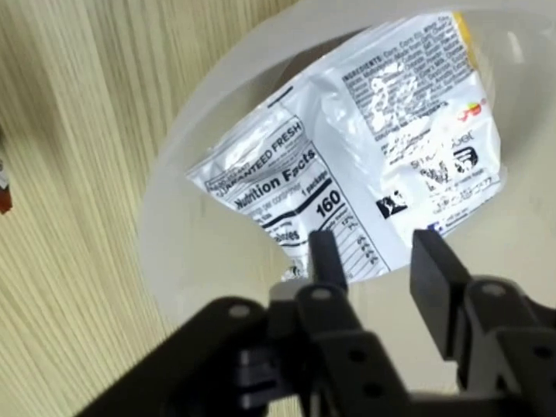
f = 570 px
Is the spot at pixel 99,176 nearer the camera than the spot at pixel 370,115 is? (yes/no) No
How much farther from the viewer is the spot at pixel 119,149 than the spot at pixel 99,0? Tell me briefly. The gap is 54 millimeters.
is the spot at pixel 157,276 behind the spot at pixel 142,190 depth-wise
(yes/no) No
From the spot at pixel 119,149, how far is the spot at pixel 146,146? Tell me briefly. 14 millimeters
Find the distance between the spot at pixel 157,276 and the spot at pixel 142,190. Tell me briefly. roughly 100 millimeters
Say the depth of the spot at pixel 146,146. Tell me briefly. Looks like 278 millimeters.
